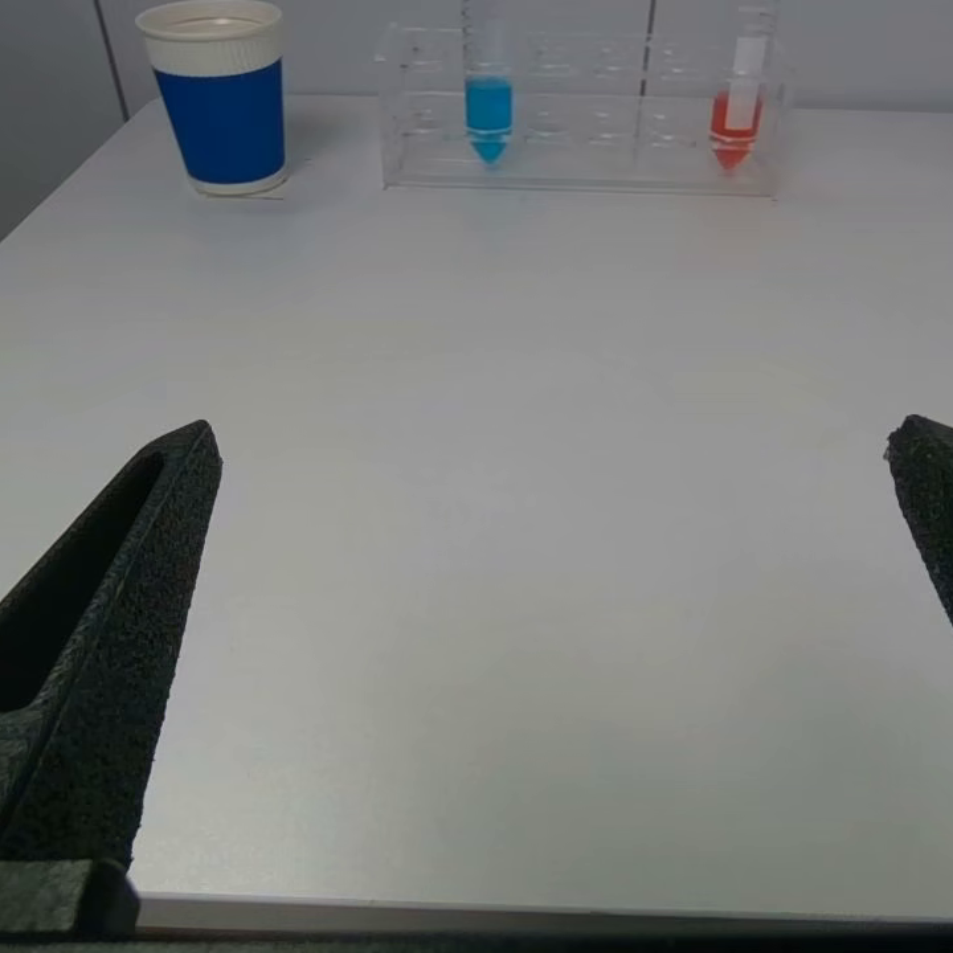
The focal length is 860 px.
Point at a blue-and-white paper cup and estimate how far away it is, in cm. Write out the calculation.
Location: (225, 93)
Endpoints: (161, 99), (284, 96)
Apparent size = √((284 − 161)² + (99 − 96)²) = 123 px
Actual size ≈ 6.7 cm
Distance = focal length × actual size / apparent size = 860 × 6.7 / 123 = 46.8 cm
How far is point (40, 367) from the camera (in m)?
0.375
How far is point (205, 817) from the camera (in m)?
0.223
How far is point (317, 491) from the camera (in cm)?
31.6
